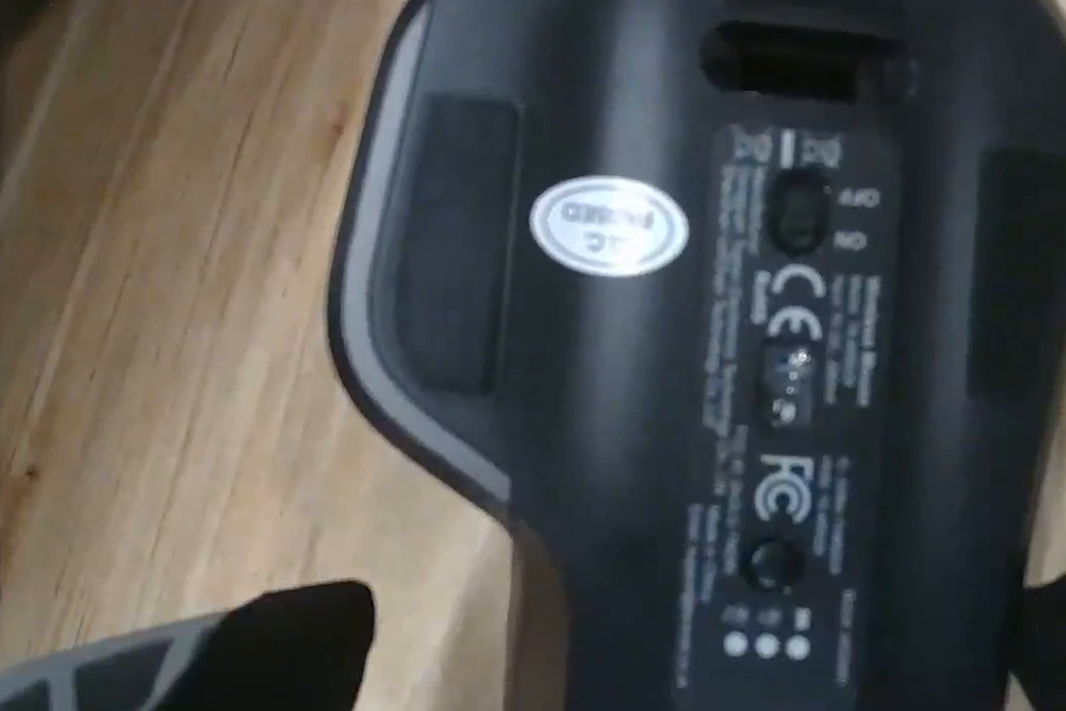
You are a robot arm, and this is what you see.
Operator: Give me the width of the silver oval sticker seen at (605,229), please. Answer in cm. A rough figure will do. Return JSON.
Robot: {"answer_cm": 1}
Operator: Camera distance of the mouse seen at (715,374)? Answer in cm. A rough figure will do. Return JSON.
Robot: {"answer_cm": 10}
